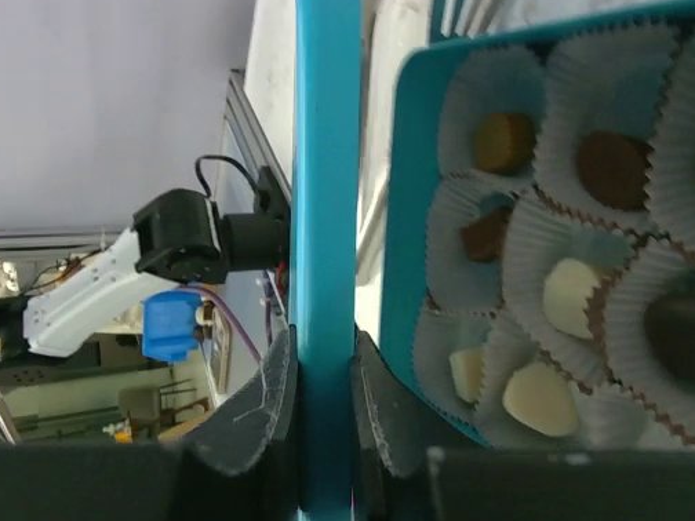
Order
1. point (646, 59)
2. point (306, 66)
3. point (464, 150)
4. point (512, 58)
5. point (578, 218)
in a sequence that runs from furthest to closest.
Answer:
point (464, 150)
point (512, 58)
point (578, 218)
point (646, 59)
point (306, 66)

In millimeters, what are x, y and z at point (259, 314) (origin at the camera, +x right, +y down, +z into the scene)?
(-115, 72, 704)

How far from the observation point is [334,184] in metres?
0.109

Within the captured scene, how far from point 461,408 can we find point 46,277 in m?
0.775

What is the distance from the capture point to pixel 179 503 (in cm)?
3.8

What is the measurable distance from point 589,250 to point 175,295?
899mm

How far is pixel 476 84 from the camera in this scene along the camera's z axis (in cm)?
26.9

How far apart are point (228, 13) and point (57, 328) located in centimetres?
44.8

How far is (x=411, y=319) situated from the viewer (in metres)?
0.305

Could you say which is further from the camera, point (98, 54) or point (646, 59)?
point (98, 54)

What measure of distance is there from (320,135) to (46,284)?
2.828 ft

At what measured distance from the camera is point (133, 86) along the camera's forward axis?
2.376 feet

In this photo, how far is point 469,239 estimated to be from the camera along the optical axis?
0.289 meters

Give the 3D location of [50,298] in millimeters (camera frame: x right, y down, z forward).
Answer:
(-317, 40, 562)

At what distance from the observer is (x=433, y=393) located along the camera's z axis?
0.300m

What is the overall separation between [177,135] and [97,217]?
0.192m

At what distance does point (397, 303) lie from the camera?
0.299 meters

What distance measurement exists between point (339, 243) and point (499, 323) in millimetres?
166

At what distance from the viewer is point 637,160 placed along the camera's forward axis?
196mm

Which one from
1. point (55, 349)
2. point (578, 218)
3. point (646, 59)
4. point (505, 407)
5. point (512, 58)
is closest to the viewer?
point (646, 59)

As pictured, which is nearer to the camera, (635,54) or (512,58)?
(635,54)

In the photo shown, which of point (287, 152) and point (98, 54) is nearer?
point (287, 152)

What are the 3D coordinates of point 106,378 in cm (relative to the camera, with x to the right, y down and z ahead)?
(-230.7, 113.0, 506.8)
